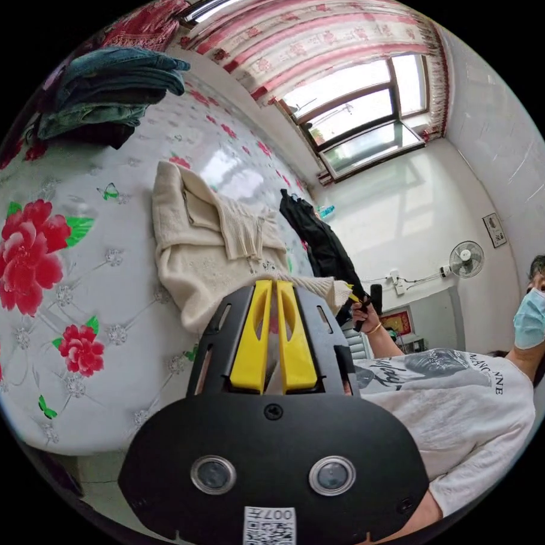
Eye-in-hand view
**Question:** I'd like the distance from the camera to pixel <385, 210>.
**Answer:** 1901 millimeters

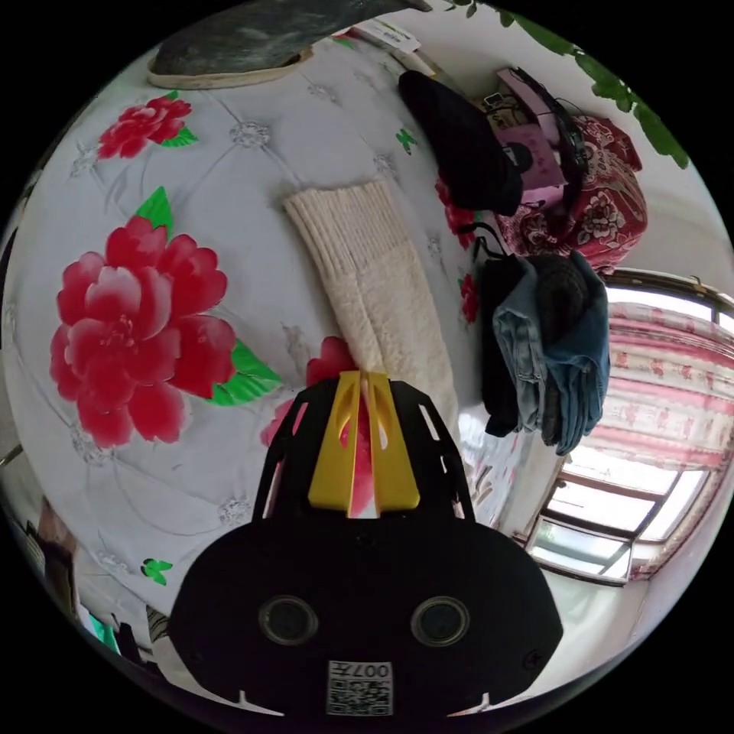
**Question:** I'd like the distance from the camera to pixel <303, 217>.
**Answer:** 159 millimeters

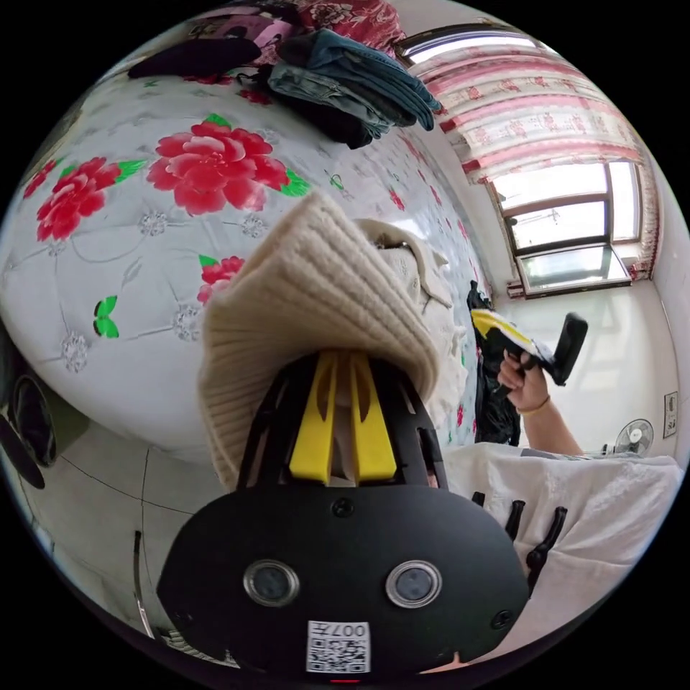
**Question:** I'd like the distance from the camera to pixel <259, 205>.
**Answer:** 201 millimeters

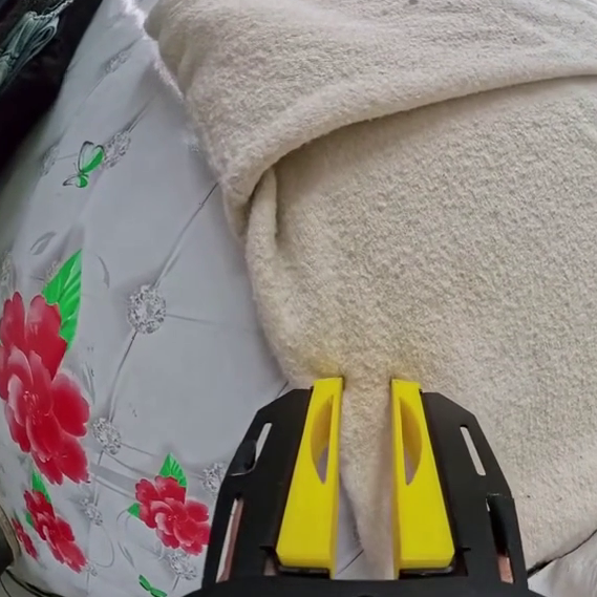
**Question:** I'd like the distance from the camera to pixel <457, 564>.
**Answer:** 40 millimeters

